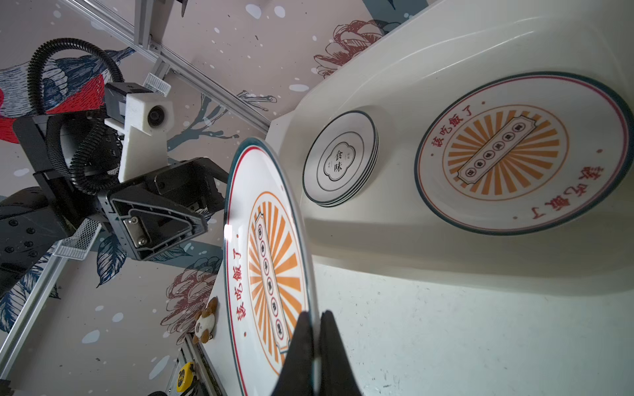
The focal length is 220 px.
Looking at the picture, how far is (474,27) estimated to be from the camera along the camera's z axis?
0.291m

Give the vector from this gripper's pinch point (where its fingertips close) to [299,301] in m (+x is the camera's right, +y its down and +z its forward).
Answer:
(-0.008, 0.004, 0.027)

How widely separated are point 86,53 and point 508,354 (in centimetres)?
97.3

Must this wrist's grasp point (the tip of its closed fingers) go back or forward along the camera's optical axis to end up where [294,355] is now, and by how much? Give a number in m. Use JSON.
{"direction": "back", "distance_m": 0.025}

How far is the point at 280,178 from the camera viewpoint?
0.105 m

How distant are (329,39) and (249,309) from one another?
0.499m

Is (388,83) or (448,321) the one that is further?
(388,83)

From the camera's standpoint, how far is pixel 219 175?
25.8 centimetres

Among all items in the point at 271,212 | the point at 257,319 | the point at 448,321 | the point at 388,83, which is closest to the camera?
the point at 271,212

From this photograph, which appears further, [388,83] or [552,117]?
[388,83]

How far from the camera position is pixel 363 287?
1.081 ft

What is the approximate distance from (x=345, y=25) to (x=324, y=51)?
80mm

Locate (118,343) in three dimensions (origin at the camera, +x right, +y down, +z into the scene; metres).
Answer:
(-0.551, 0.389, 0.620)

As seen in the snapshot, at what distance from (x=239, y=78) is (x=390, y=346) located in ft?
2.405

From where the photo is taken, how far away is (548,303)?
7.68 inches

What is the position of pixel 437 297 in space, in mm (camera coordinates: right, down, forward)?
(140, 111, 257)

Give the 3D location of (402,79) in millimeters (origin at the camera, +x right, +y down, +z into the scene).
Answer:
(150, -186, 384)

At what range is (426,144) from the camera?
32.3 centimetres

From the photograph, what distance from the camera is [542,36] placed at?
259 mm

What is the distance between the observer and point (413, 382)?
0.245 m

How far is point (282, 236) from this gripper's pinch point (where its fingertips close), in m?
0.055

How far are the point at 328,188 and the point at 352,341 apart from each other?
0.232 metres

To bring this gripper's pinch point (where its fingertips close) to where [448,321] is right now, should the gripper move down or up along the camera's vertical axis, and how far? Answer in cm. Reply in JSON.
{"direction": "down", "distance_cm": 7.9}

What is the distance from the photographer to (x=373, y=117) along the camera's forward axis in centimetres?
42.9

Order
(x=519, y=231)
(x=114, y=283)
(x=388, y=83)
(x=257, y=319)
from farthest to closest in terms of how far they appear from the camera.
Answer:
(x=114, y=283) → (x=388, y=83) → (x=519, y=231) → (x=257, y=319)

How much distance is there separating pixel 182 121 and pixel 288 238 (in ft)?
2.457

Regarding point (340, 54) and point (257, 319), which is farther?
point (340, 54)
